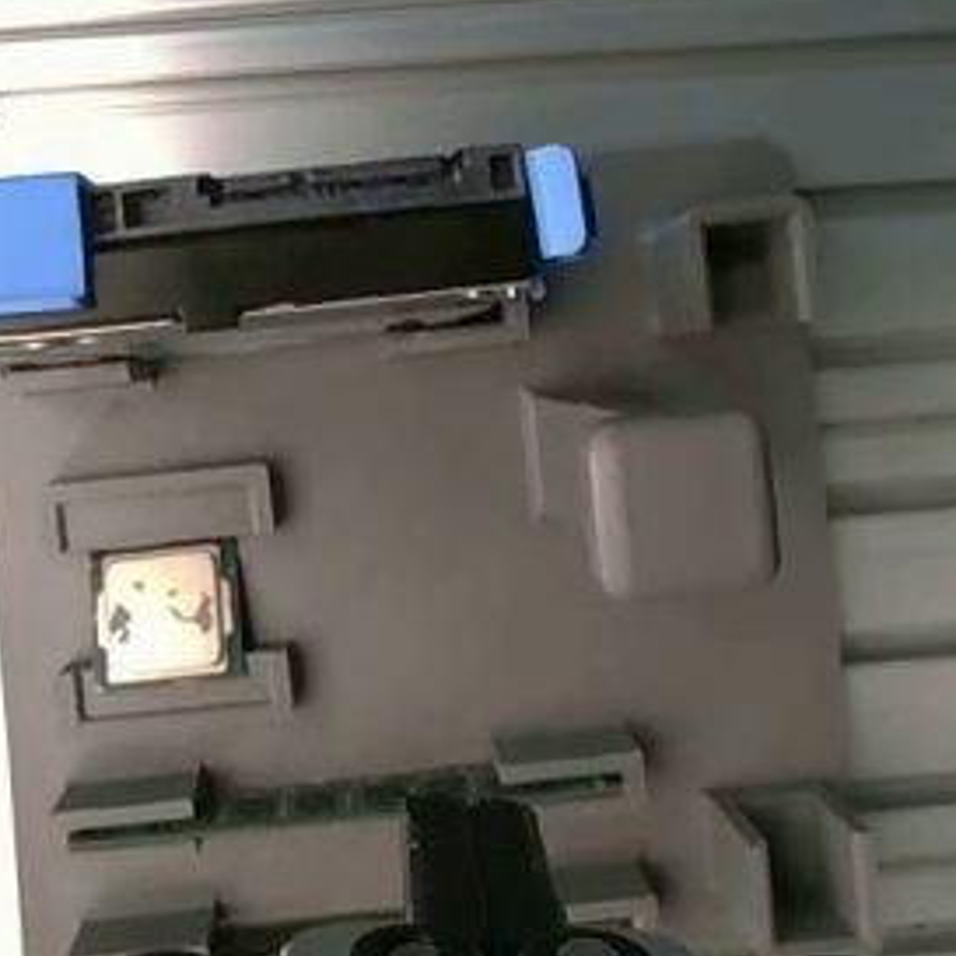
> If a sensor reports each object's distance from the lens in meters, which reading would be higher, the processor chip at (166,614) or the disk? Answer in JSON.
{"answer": "the processor chip"}
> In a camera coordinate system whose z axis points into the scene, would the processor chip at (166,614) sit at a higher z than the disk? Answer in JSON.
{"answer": "yes"}
